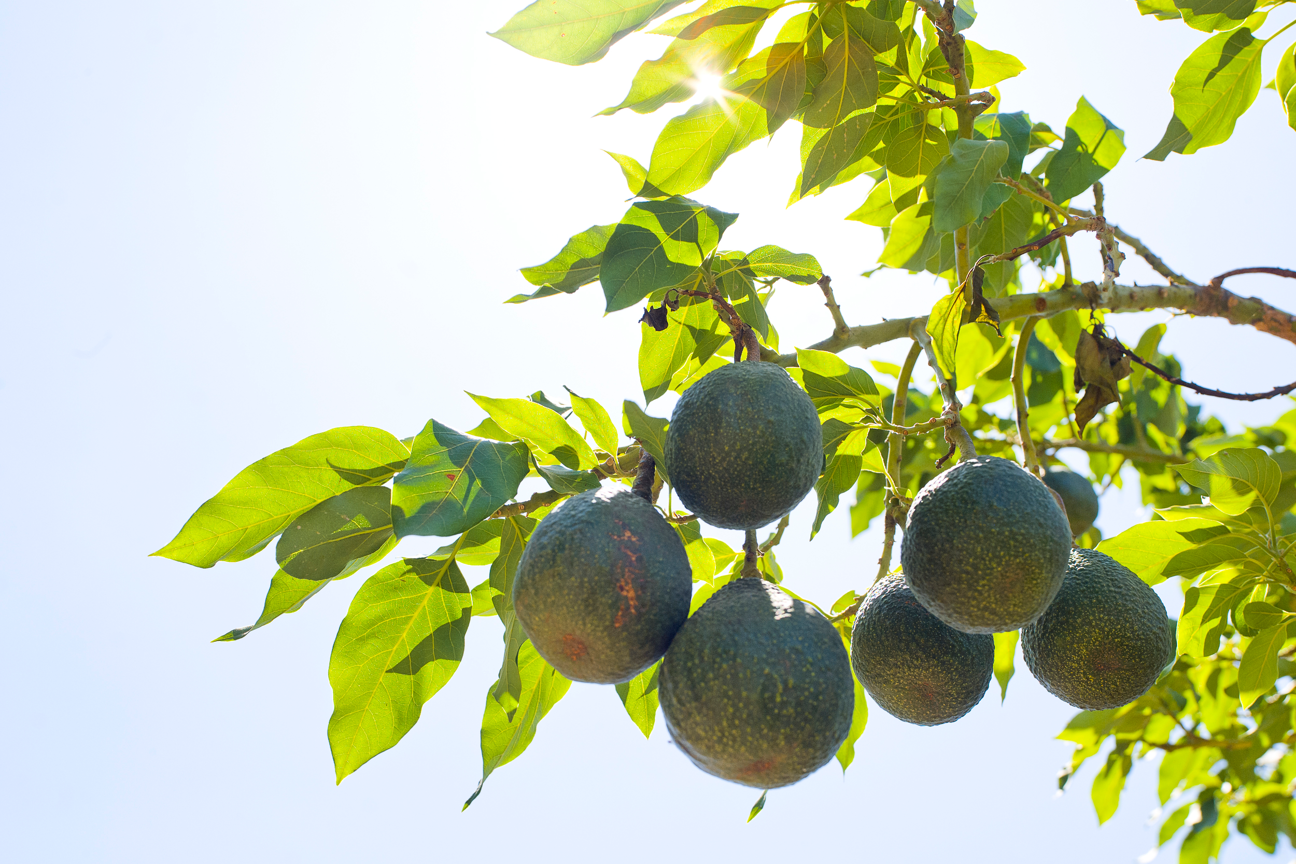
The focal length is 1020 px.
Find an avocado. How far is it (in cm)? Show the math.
Pixel: (758, 686)
Endpoints: (727, 585), (787, 785)
Apparent size = √((787 - 727)² + (785 - 585)²) = 209 px
Real size ≈ 9.0 cm
Depth = focal length · real size / apparent size = 1020 · 9.0 / 209 = 43.9 cm
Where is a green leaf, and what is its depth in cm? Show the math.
Pixel: (285, 493)
Endpoints: (161, 555), (394, 436)
Apparent size = √((394 - 161)² + (555 - 436)²) = 262 px
Real size ≈ 14.0 cm
Depth = focal length · real size / apparent size = 1020 · 14.0 / 262 = 54.5 cm
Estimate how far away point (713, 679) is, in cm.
43.3
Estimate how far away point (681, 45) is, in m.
0.559
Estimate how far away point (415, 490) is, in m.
0.485
